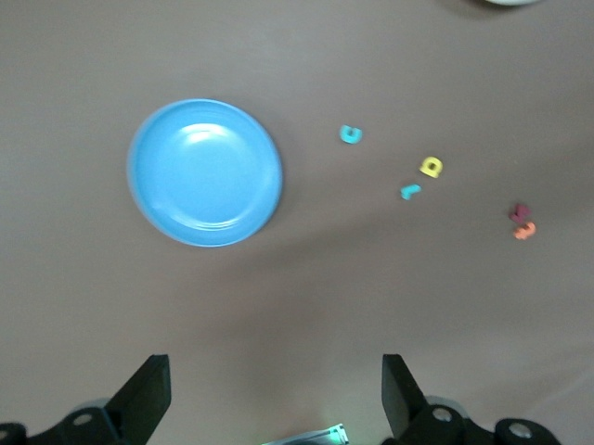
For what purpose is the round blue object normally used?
Serving or holding food.
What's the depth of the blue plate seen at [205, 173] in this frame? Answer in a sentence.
The distance from the camera to the blue plate seen at [205, 173] is 49.3 cm.
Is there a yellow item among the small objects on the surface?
Yes, one of the small objects is yellow.
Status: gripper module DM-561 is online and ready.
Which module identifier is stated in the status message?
DM-561
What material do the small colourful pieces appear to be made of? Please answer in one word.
Plastic
